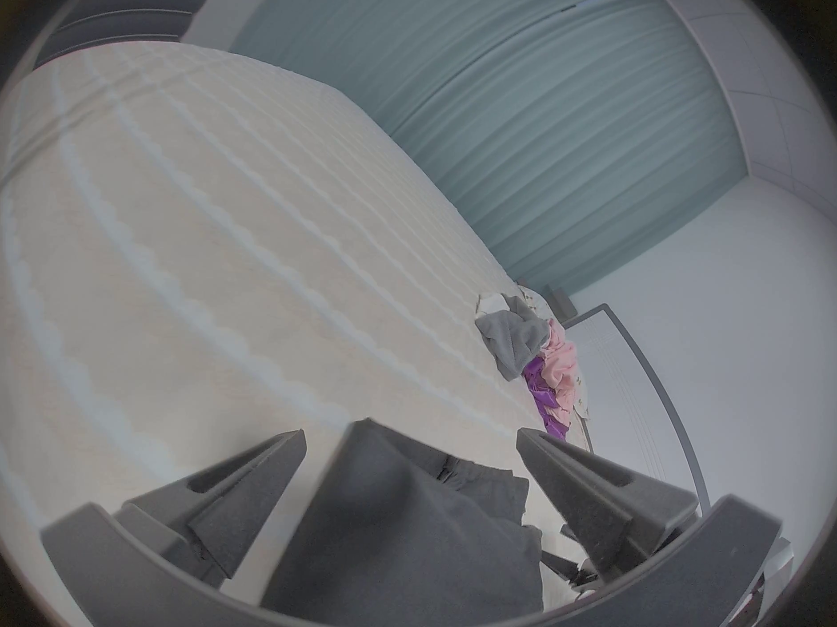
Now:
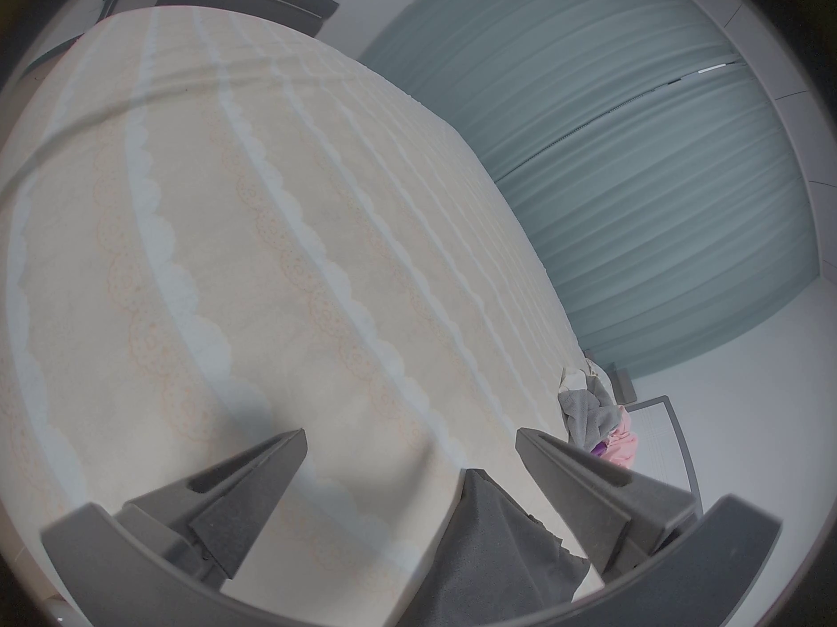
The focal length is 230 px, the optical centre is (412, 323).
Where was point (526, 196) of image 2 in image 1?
[425, 141]
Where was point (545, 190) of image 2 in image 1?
[444, 132]
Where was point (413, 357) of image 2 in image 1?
[228, 306]
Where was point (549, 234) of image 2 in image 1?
[456, 175]
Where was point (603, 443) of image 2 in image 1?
[539, 358]
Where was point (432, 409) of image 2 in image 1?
[258, 352]
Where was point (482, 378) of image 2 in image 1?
[338, 314]
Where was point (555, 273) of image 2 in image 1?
[470, 212]
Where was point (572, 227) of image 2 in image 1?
[477, 163]
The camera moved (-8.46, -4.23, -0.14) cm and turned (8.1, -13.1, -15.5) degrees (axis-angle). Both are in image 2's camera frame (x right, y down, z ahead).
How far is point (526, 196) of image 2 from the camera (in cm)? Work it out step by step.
Same point in image 1: (425, 141)
Lens distortion: too large to triangulate
Depth by eye ≈ 121.3 cm
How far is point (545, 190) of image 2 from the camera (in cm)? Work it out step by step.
Same point in image 1: (444, 132)
Lens distortion: too large to triangulate
Depth by eye ≈ 113.8 cm
